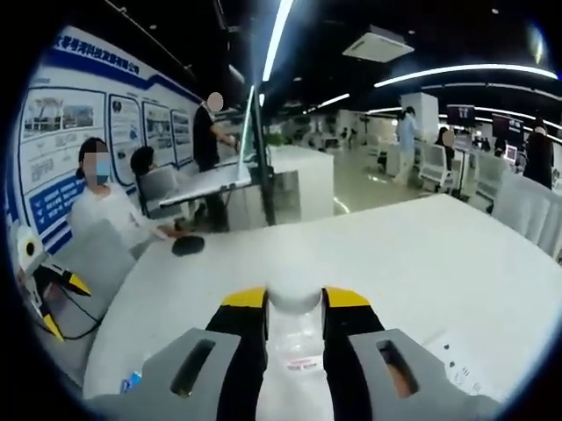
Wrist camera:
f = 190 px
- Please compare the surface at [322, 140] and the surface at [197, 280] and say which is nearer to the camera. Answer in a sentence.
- It looks like the surface at [197, 280] is nearer.
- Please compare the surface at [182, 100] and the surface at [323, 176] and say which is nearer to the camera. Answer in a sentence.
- It looks like the surface at [323, 176] is nearer.
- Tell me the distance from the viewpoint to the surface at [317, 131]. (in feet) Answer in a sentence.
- I'd estimate 15.7 feet.
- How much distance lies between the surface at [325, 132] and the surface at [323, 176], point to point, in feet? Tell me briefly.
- roughly 10.9 feet
